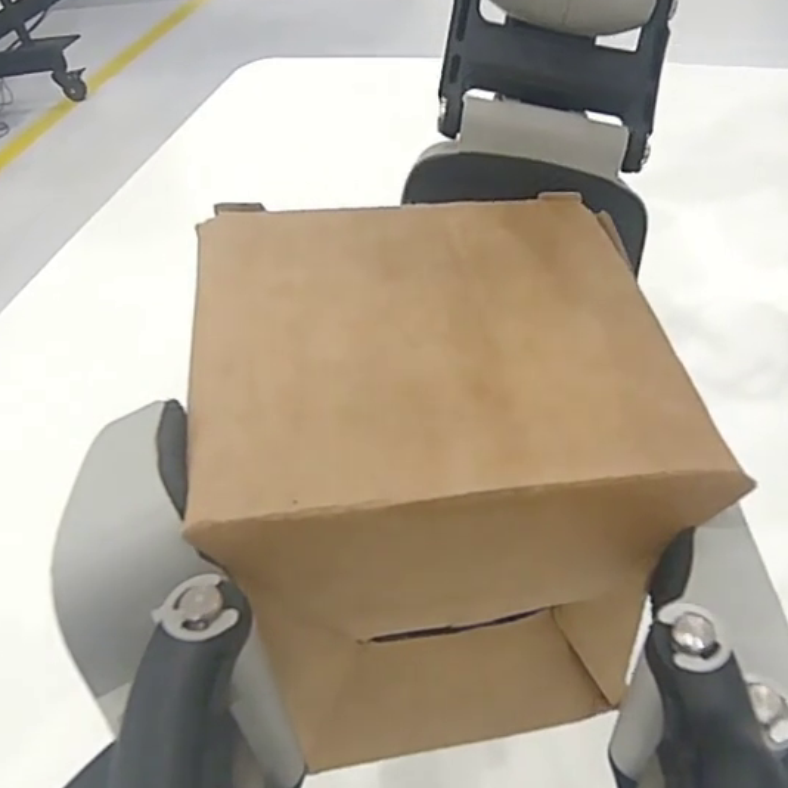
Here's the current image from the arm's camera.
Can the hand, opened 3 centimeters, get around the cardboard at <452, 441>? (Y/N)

N

